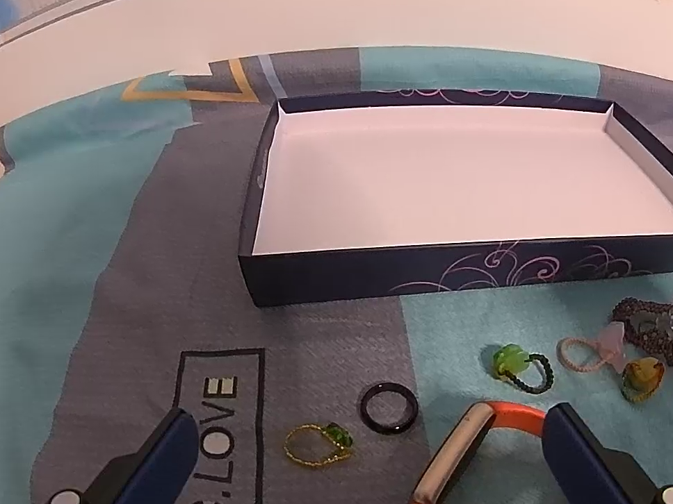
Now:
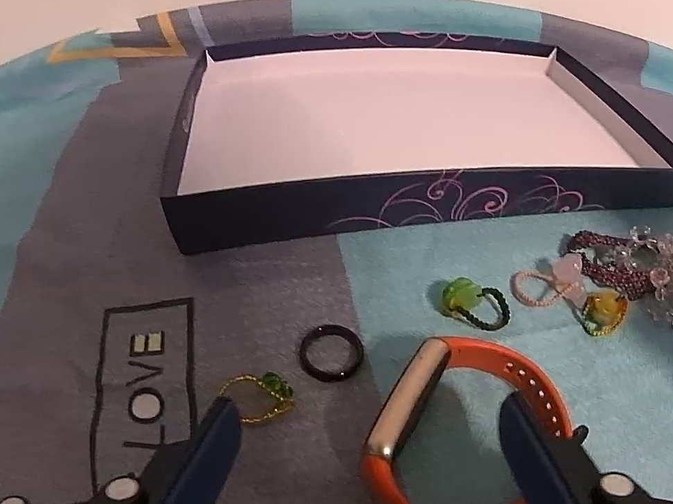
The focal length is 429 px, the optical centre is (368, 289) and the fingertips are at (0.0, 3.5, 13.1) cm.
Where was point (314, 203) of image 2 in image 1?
[380, 268]
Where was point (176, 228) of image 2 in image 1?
[252, 283]
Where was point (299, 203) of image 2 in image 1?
[366, 268]
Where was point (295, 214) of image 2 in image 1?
[362, 278]
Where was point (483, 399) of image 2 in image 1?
[523, 457]
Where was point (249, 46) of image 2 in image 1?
[319, 99]
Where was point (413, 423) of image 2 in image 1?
[457, 475]
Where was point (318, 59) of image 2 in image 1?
[386, 115]
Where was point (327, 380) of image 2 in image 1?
[384, 432]
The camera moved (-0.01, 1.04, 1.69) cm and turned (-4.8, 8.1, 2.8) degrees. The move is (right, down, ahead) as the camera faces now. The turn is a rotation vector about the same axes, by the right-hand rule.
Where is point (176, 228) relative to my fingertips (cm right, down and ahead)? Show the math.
Same point in image 1: (252, 283)
Lens distortion: too large to triangulate
Depth by eye ≈ 16.1 cm
Right of the camera ≈ -7.8 cm
Down from the camera ≈ -2.5 cm
From the fingertips = (right, down, depth) - fingertips = (-7.8, -2.5, 16.1) - (0.0, 3.5, 13.1) = (-7.8, -6.0, 3.0) cm
Between the fingers? no
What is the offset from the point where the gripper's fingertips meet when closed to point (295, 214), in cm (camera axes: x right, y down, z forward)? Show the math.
Same point in image 1: (362, 278)
Lens distortion: small
Corrected for the turn = (362, 278) rotated by (4.8, -8.1, -2.8) degrees = (299, 243)
Disparity in y = 243 - 214 = 29 px
Pixels from centre = 243 - 289 = -46 px
Depth = (focal length * move down - pixels from centre * move ahead) / disparity = (429 * 1.04 - (-46) * 1.69) / 29 = (446.16 - (-77.74)) / 29 = 523.9 / 29 = 18.1 cm
Right of the camera = (x - centre x) * depth / focal length = (295 - 368) * 18.1 / 429 = -3.1 cm
Down from the camera = (y - centre y) * depth / focal length = (214 - 289) * 18.1 / 429 = -3.2 cm
From the fingertips = (right, down, depth) - fingertips = (-3.1, -3.2, 18.1) - (0.0, 3.5, 13.1) = (-3.1, -6.7, 5.0) cm
Between the fingers? no
